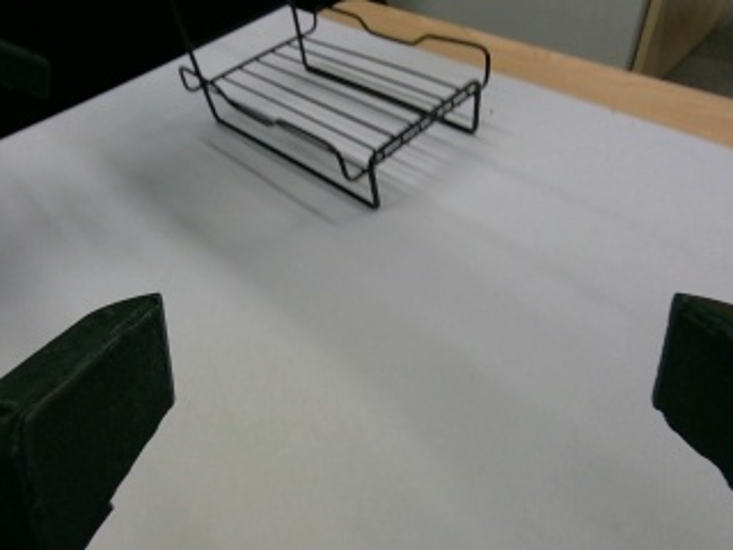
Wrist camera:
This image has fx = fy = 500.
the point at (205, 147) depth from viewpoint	40.7 cm.
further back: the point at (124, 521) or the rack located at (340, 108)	The rack located at (340, 108).
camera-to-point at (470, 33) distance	52.4 cm.
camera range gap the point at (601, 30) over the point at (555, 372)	108.8 cm.
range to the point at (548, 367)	23.9 cm.
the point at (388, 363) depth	25.1 cm.
